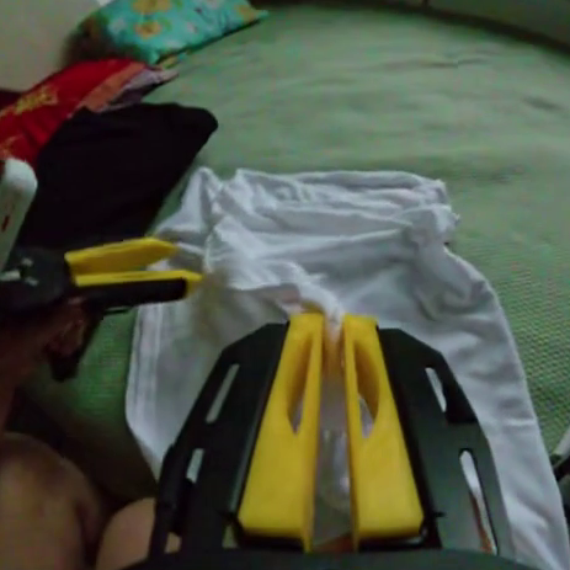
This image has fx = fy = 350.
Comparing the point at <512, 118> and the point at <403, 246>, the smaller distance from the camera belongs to the point at <403, 246>.
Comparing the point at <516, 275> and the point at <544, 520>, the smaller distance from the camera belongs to the point at <544, 520>.
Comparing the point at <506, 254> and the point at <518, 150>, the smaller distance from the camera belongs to the point at <506, 254>.
